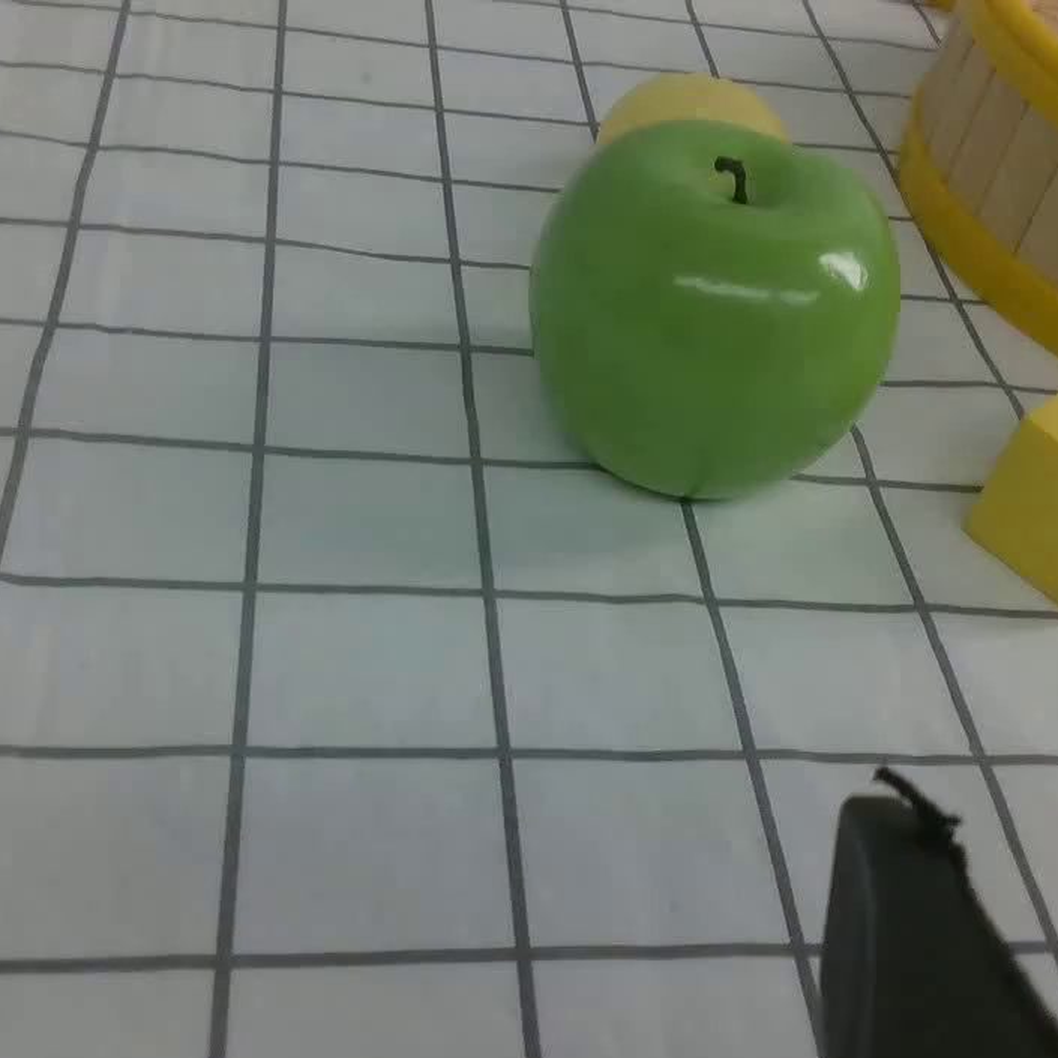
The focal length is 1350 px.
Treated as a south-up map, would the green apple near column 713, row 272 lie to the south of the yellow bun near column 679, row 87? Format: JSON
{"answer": "no"}

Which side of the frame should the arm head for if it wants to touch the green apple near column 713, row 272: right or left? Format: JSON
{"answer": "right"}

